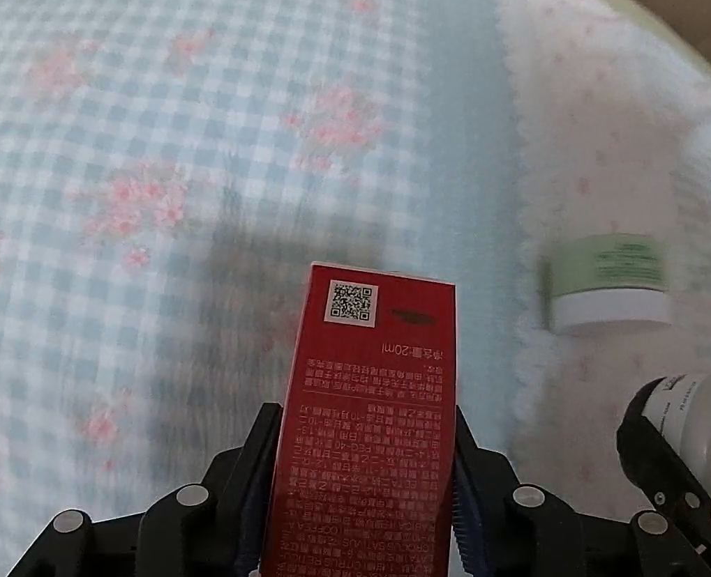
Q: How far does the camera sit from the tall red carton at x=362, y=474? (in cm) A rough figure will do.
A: 8 centimeters
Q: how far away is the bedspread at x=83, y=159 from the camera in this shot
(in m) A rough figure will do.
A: 0.17 meters
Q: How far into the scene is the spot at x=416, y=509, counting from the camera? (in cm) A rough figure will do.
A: 8 centimeters
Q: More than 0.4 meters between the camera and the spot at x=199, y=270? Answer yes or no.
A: No
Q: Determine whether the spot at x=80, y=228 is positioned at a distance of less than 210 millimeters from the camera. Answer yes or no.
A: Yes
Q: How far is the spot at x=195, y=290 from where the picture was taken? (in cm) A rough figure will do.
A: 17 centimeters
